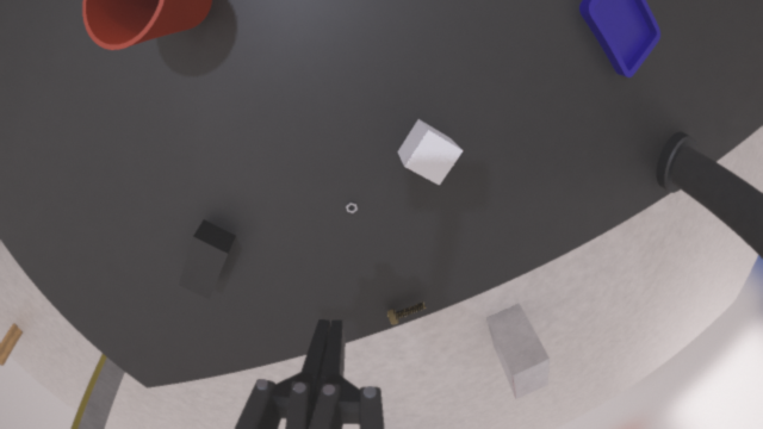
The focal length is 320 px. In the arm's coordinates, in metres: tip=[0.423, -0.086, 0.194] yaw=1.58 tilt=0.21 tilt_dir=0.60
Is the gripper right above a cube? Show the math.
Cube: at (428, 153)
Where the gripper would land: (334, 187)
Offset right in the image ≈ 0.076 m
Offset up in the image ≈ 0.041 m
Image right, in the arm's axes = (cos(yaw), sin(yaw)) = (cos(1.58), sin(1.58)) = (-0.009, 1.000)
Image up, in the arm's axes = (-sin(yaw), cos(yaw)) = (-1.000, -0.009)
Move = offset right × image right + offset up × image up = 0.076 × (-0.009, 1.000) + 0.041 × (-1.000, -0.009) = (-0.042, 0.076) m
Goal = tip + move = (0.423, -0.086) + (-0.042, 0.076) = (0.381, -0.010) m
Length of the move = √((-0.042)² + 0.076²) = 0.087 m
Lined up (within 0.02 m)? 0.087 ≥ 0.02, so no
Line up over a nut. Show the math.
Nut: at (351, 210)
Where the gripper would land: (334, 187)
Offset right in the image ≈ 0.014 m
Offset up in the image ≈ -0.023 m
Image right, in the arm's axes = (cos(yaw), sin(yaw)) = (cos(1.58), sin(1.58)) = (-0.009, 1.000)
Image up, in the arm's axes = (-sin(yaw), cos(yaw)) = (-1.000, -0.009)
Move = offset right × image right + offset up × image up = 0.014 × (-0.009, 1.000) + (-0.023) × (-1.000, -0.009) = (0.023, 0.014) m
Goal = tip + move = (0.423, -0.086) + (0.023, 0.014) = (0.446, -0.072) m
Length of the move = √(0.023² + 0.014²) = 0.027 m
Lined up before moving (within 0.02 m)? 0.027 ≥ 0.02, so no
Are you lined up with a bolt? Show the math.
Bolt: at (403, 312)
Where the gripper would land: (334, 187)
Offset right in the image ≈ 0.066 m
Offset up in the image ≈ -0.166 m
Image right, in the arm's axes = (cos(yaw), sin(yaw)) = (cos(1.58), sin(1.58)) = (-0.009, 1.000)
Image up, in the arm's axes = (-sin(yaw), cos(yaw)) = (-1.000, -0.009)
Move = offset right × image right + offset up × image up = 0.066 × (-0.009, 1.000) + (-0.166) × (-1.000, -0.009) = (0.165, 0.067) m
Goal = tip + move = (0.423, -0.086) + (0.165, 0.067) = (0.588, -0.019) m
Length of the move = √(0.165² + 0.067²) = 0.178 m
Lined up (within 0.02 m)? 0.178 ≥ 0.02, so no
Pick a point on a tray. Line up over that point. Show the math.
Tray: at (624, 30)
Where the gripper would land: (334, 187)
Offset right in the image ≈ 0.300 m
Offset up in the image ≈ 0.173 m
Image right, in the arm's axes = (cos(yaw), sin(yaw)) = (cos(1.58), sin(1.58)) = (-0.009, 1.000)
Image up, in the arm's axes = (-sin(yaw), cos(yaw)) = (-1.000, -0.009)
Move = offset right × image right + offset up × image up = 0.300 × (-0.009, 1.000) + 0.173 × (-1.000, -0.009) = (-0.176, 0.298) m
Goal = tip + move = (0.423, -0.086) + (-0.176, 0.298) = (0.247, 0.212) m
Length of the move = √((-0.176)² + 0.298²) = 0.346 m
Lined up before moving (within 0.02 m)? 0.346 ≥ 0.02, so no
